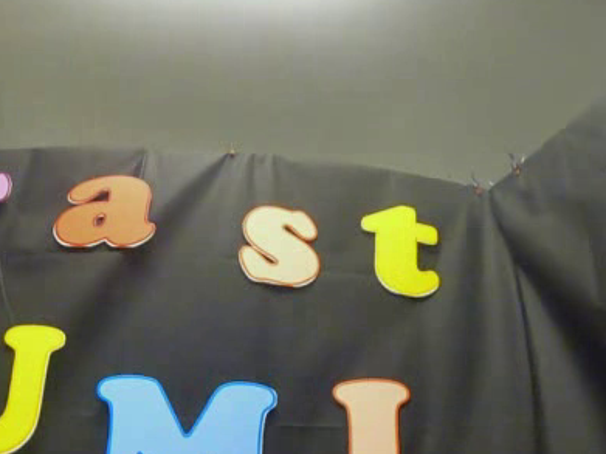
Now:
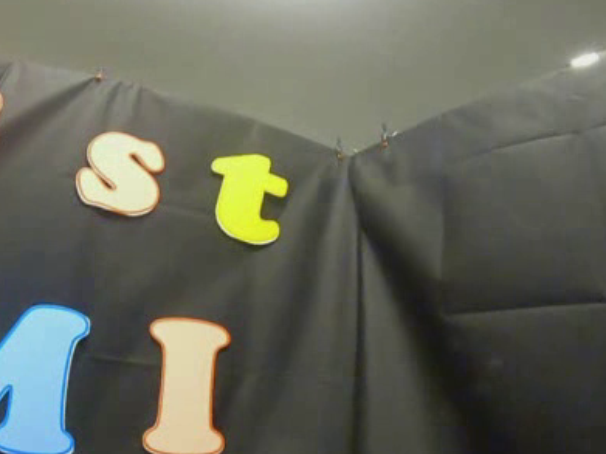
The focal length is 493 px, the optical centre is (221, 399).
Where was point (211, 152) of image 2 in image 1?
[357, 211]
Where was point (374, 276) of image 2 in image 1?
[537, 311]
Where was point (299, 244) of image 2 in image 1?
[460, 289]
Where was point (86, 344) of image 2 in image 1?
[275, 414]
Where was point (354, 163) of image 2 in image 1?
[493, 198]
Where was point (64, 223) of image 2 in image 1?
[237, 302]
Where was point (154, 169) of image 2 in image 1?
[308, 237]
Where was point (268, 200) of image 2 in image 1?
[422, 250]
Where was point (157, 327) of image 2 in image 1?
[339, 391]
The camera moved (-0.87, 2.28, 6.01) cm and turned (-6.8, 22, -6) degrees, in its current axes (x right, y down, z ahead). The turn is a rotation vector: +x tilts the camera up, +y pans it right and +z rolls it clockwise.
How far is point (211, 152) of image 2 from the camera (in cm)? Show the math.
Same point in image 1: (357, 211)
Lens distortion: too large to triangulate
Depth by eye ≈ 108.5 cm
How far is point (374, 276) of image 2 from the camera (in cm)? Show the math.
Same point in image 1: (537, 311)
Lens distortion: too large to triangulate
Depth by eye ≈ 104.3 cm
